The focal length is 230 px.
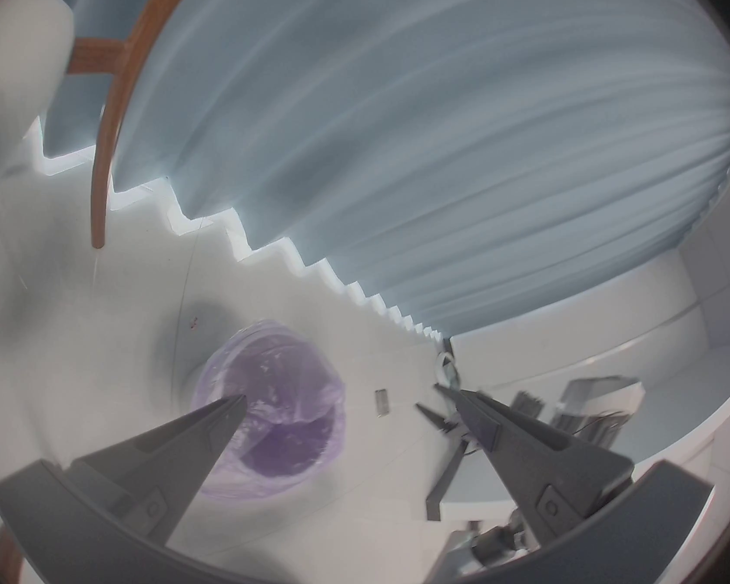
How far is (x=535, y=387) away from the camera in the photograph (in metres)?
1.707

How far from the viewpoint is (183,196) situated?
40.0cm

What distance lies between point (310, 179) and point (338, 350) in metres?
0.584

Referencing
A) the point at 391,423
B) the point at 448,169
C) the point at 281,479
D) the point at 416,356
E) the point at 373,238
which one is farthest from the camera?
the point at 416,356

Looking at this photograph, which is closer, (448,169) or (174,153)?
(174,153)

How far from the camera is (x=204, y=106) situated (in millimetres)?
280

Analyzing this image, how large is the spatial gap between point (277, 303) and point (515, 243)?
0.890 m

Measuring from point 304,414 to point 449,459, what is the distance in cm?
170.4

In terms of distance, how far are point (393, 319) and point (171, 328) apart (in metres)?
1.105

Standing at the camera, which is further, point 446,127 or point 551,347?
point 551,347

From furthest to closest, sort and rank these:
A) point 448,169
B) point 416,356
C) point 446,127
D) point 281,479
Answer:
1. point 416,356
2. point 448,169
3. point 446,127
4. point 281,479

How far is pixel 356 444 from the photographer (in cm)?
72.9

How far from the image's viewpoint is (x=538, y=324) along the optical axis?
178.6cm

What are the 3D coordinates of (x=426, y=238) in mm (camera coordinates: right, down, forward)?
(204, -176, 727)

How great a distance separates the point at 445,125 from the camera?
38.8cm

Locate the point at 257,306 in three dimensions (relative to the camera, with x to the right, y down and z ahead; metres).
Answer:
(-0.300, 0.042, 0.584)

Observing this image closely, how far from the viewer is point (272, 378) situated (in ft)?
1.200

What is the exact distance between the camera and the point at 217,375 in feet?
0.948

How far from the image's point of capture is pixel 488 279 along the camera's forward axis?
1.010m

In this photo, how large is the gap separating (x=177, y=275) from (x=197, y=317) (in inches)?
4.25

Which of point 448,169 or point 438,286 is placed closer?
point 448,169

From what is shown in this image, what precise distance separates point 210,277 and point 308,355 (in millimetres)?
318

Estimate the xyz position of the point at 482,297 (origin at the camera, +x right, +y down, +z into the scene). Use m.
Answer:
(0.661, 0.032, 1.195)
